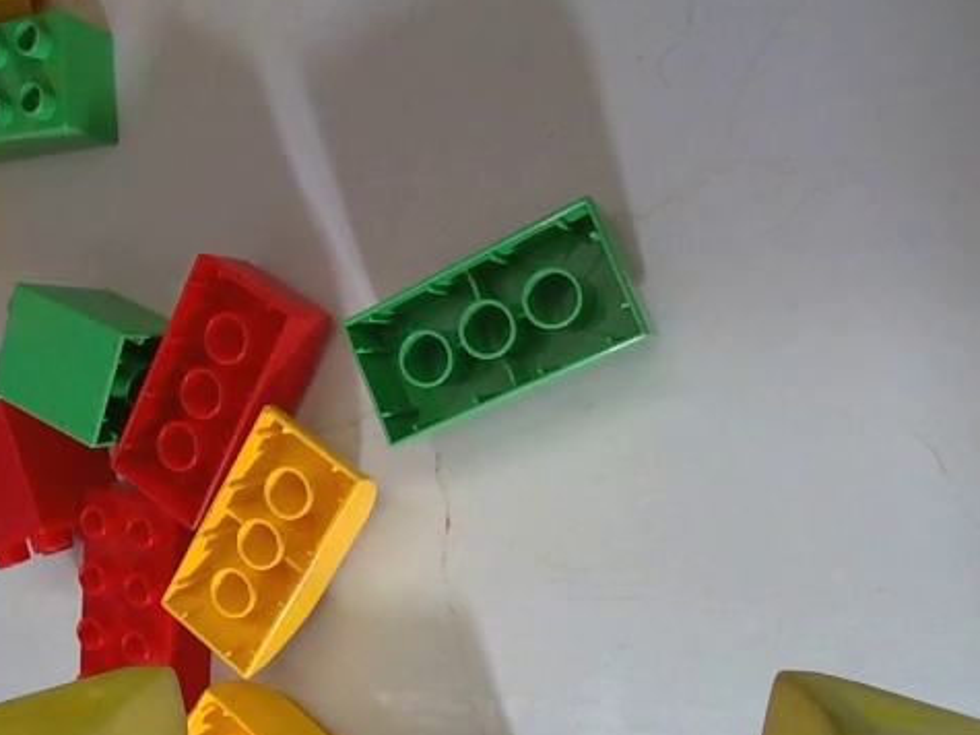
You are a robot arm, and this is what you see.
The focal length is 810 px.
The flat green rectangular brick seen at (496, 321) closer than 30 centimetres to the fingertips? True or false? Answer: true
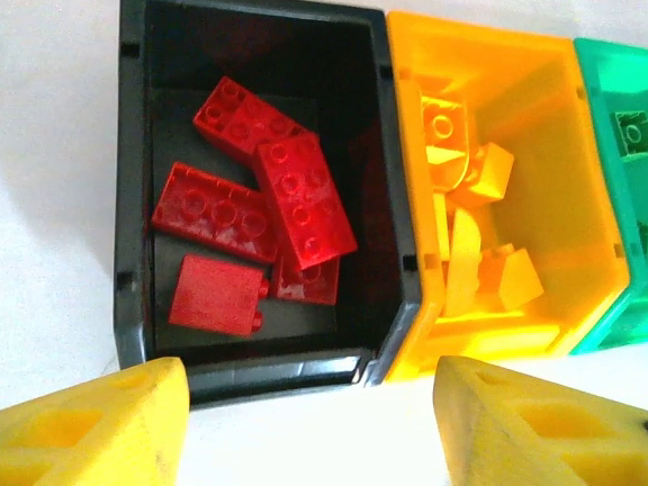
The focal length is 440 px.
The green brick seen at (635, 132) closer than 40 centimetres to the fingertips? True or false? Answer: true
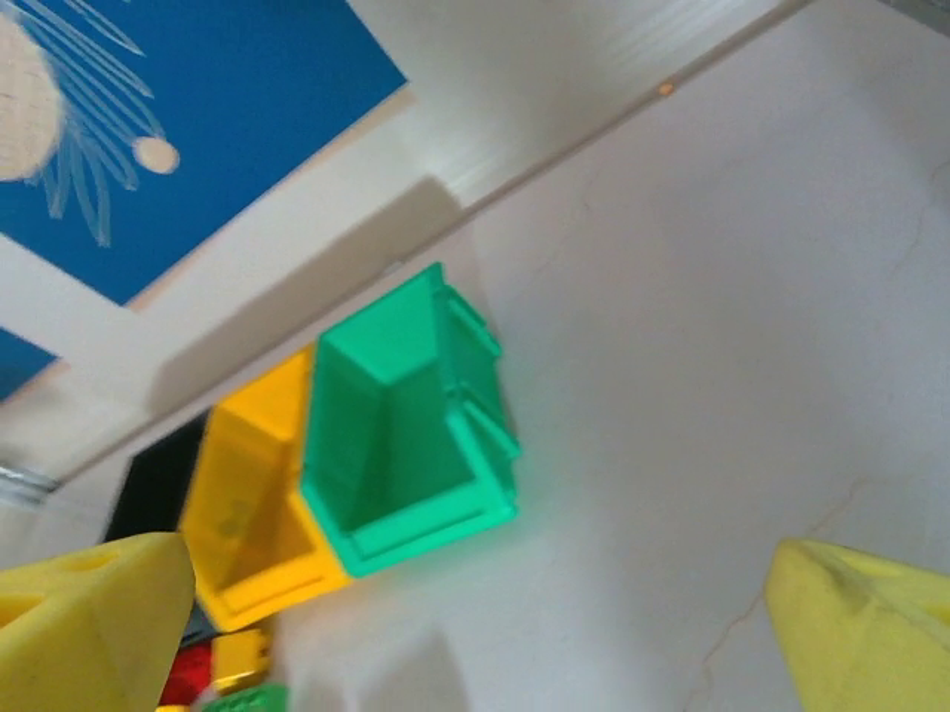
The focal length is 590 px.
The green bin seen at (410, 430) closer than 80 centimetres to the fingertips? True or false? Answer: true
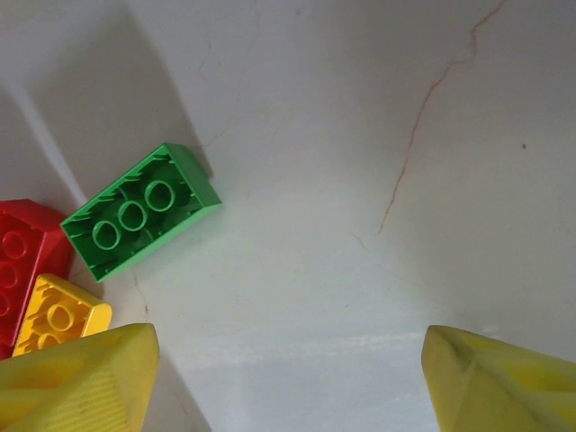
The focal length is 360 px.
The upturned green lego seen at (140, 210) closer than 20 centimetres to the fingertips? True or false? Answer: true
